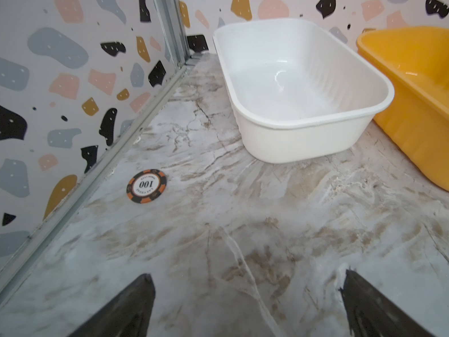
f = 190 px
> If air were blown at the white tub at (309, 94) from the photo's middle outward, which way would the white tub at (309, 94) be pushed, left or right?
right
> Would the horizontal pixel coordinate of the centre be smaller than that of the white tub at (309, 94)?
yes
